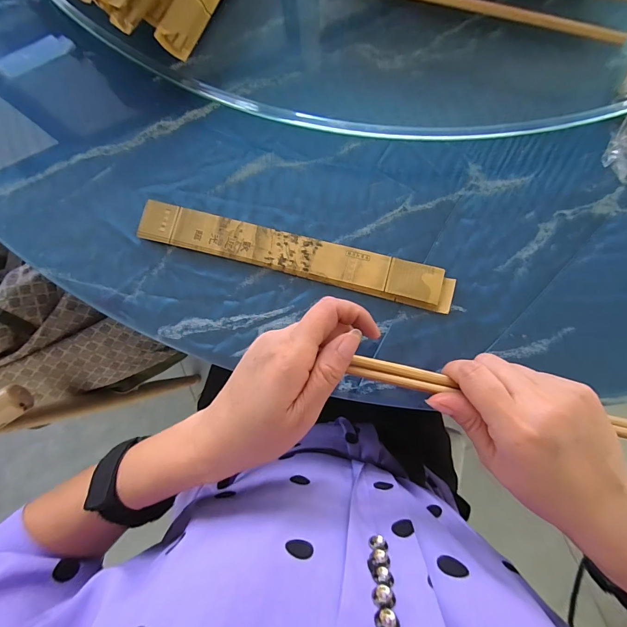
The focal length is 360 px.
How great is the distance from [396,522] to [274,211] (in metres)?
0.265

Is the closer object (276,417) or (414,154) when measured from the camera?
(276,417)

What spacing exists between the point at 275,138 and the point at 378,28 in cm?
14.4

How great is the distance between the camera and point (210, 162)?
0.329m

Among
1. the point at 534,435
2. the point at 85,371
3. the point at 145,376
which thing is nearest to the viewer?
the point at 534,435

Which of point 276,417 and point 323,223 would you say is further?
point 323,223

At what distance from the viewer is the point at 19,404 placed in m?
0.372

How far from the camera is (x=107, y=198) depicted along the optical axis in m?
0.324

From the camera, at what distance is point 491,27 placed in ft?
1.031

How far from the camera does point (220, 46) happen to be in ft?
1.094

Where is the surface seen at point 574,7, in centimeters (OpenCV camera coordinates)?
(24.0, -28.2, 33.1)

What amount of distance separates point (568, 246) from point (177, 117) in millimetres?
370

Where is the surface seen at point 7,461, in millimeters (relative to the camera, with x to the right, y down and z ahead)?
(-877, 424, 1026)

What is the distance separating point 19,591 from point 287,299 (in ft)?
0.890

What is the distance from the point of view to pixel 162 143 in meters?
0.334

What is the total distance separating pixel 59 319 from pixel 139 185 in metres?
0.309

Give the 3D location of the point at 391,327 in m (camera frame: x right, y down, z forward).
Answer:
(0.067, 0.012, 0.309)

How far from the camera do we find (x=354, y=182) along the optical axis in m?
0.322

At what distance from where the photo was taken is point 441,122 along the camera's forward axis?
0.969ft

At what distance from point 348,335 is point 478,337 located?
145 mm

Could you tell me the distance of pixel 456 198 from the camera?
0.317 m

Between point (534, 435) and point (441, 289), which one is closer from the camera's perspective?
point (534, 435)

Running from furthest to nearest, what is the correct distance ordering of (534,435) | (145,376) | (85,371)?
1. (145,376)
2. (85,371)
3. (534,435)
